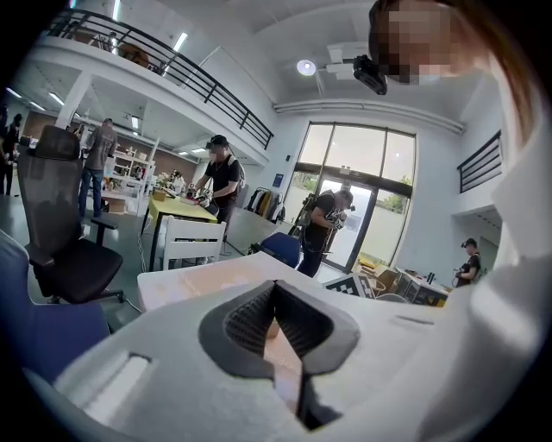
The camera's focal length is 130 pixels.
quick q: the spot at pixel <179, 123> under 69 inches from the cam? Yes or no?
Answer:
no
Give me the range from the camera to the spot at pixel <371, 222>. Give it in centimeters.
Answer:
Its depth is about 299.6 centimeters.
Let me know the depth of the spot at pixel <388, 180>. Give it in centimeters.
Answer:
Roughly 274.6 centimeters from the viewpoint.
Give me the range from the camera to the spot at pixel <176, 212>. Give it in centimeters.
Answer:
About 105.6 centimeters.
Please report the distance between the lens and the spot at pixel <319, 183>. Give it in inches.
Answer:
I'd say 147.4 inches.
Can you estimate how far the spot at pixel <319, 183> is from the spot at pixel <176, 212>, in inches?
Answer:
143.5 inches
